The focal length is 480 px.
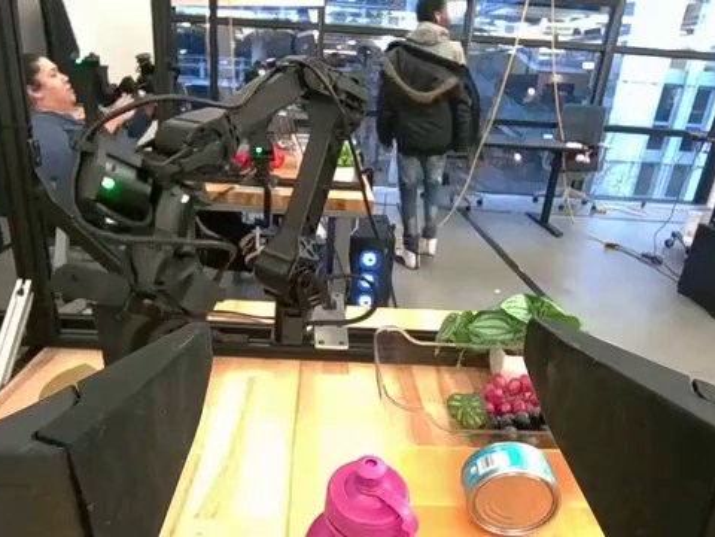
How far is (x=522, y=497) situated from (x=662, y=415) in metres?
0.425

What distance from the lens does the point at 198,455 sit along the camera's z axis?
51.8 centimetres

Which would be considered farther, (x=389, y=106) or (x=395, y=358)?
(x=389, y=106)

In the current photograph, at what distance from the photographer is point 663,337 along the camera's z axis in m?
2.795

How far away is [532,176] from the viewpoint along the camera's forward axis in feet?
15.434

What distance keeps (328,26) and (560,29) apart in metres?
2.032

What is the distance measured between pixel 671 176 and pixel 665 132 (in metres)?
0.441

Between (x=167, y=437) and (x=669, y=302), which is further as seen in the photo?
(x=669, y=302)

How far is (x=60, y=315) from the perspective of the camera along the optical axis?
70.0 centimetres

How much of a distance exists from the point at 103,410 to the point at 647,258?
15.080 feet

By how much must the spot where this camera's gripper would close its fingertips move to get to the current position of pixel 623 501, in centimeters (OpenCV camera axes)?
(3.8, 2.0, -3.0)

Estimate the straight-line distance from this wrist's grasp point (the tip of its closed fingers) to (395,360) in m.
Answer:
0.634

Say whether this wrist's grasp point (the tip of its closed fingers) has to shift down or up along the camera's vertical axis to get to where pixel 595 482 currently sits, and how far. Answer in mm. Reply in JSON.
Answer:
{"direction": "down", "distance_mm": 20}

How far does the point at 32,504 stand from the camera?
1.97 inches

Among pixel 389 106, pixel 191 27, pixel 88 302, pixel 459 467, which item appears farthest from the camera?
pixel 191 27

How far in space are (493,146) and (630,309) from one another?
184.7 cm

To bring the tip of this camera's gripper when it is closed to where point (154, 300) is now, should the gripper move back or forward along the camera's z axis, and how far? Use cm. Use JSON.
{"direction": "forward", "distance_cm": 36.6}

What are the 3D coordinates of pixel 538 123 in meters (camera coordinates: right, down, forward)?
(1.643, -1.325, 4.476)

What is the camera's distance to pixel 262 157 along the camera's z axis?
1697 millimetres

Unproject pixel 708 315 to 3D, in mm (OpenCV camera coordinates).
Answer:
(2193, 294, 3123)

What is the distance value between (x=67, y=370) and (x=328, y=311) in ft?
1.216

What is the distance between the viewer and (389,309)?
2.926 ft

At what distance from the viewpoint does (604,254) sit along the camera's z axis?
160.24 inches

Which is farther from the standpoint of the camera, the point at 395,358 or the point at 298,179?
the point at 395,358

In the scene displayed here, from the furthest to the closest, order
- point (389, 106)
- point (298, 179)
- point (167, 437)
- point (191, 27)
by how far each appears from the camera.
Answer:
point (191, 27) > point (389, 106) > point (298, 179) > point (167, 437)

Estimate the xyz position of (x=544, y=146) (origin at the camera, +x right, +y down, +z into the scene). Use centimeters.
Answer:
(162.5, -106.1, 429.3)

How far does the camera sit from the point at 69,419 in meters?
0.062
